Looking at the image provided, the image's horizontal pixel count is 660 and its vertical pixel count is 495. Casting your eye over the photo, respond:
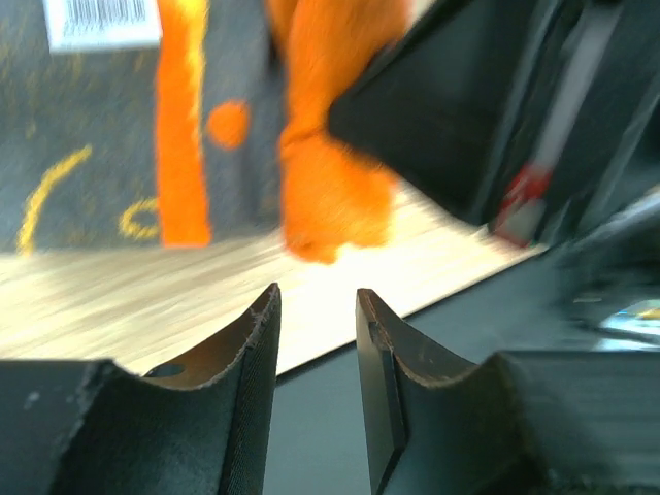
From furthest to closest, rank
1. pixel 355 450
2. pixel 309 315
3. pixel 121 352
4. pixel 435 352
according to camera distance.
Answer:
pixel 355 450 → pixel 309 315 → pixel 121 352 → pixel 435 352

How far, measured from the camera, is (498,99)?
0.099 m

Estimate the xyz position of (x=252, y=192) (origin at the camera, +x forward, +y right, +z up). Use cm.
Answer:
(16.1, -3.1, 2.3)

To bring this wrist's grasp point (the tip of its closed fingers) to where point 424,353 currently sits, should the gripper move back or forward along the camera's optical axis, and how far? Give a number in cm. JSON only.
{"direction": "back", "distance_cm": 6.2}

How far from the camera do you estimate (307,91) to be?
0.463 feet

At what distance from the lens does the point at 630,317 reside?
0.322 metres

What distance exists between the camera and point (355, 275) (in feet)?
0.714

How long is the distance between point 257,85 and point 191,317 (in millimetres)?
105

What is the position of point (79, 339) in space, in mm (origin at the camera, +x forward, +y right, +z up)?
(168, -105, -38)

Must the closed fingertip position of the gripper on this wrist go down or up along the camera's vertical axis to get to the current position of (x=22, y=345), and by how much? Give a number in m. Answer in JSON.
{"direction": "down", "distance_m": 0.020}

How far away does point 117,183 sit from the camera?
15.1cm

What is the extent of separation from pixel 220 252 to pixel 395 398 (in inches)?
5.21

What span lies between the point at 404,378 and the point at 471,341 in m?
0.212

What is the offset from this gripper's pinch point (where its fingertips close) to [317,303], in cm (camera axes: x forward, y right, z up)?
(6.2, -0.4, -1.0)

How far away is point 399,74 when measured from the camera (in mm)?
122

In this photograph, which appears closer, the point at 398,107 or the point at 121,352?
the point at 398,107

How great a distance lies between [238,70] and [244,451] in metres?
0.133

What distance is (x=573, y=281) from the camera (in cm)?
28.8

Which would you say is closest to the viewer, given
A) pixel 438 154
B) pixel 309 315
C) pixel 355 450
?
pixel 438 154

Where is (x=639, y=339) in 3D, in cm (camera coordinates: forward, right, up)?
(33.3, 25.7, -7.5)

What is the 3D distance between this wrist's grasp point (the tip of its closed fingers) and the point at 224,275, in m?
0.061

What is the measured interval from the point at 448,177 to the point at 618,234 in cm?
25.6

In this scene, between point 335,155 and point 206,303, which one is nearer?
point 335,155

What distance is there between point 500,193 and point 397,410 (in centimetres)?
5.5

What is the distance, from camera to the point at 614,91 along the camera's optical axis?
7.0 centimetres

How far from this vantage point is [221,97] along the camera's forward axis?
15.3cm
